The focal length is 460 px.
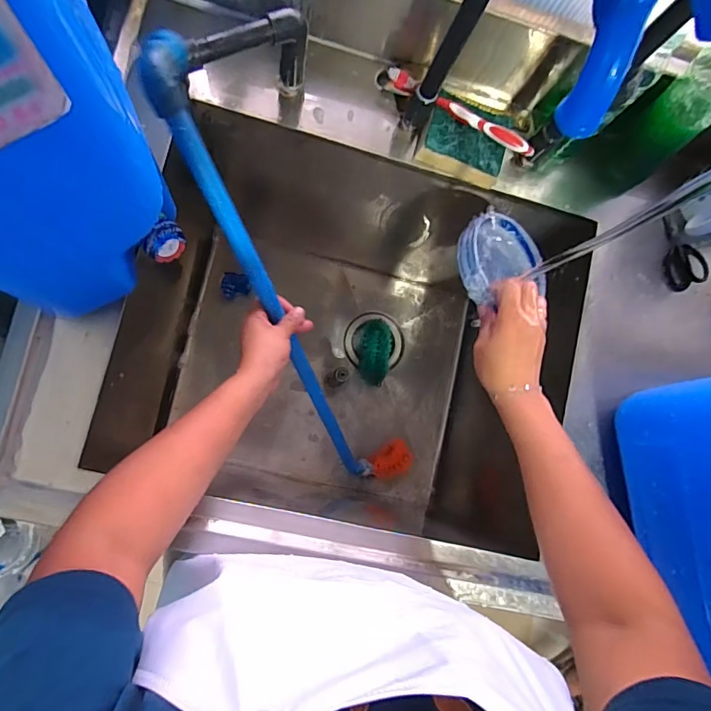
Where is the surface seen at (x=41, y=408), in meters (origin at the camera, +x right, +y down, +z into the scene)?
(-0.328, 0.056, 0.458)

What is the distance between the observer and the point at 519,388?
18.51 inches

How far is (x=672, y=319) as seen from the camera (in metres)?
0.619

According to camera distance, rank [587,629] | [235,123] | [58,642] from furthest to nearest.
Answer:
[235,123], [587,629], [58,642]

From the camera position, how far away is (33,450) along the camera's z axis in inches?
17.78

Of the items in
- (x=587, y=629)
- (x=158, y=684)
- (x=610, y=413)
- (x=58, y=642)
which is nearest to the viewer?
(x=158, y=684)

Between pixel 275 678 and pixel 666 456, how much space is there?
441 mm

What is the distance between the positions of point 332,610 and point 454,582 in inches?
10.53

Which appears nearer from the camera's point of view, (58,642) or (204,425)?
(58,642)

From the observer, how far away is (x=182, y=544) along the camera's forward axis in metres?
0.457

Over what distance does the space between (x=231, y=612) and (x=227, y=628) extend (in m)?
0.014

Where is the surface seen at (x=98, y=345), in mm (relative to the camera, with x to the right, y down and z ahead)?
(-271, -9, 471)

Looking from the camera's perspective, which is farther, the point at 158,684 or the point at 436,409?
the point at 436,409

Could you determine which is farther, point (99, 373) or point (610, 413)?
point (610, 413)

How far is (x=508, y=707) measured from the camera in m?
0.208

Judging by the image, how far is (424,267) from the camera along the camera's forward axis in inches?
36.69

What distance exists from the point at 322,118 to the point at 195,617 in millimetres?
530

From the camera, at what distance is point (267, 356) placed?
19.26 inches

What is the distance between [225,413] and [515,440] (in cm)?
28.7

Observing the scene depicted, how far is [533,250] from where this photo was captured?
0.578m

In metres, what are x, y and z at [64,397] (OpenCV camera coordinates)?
(-0.309, 0.045, 0.468)

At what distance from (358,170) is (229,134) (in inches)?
9.29

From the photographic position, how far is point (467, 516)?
2.574 feet
